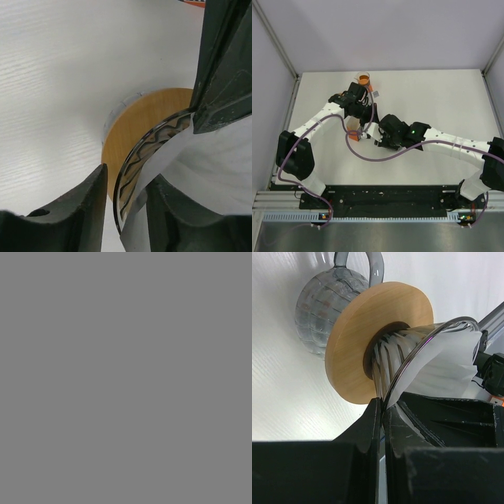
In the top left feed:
Tell me whether the jaws would still fall short of the dripper at (131,123) once pushed 0.07 metres along their axis. Return a boolean.
false
The filter at (234,166): nearer than 0.05 metres to the end effector's fingertips? Return a boolean.
false
Give the horizontal offset in the image from the fingertips to the dripper at (131,123).
0.004 metres right, more or less.
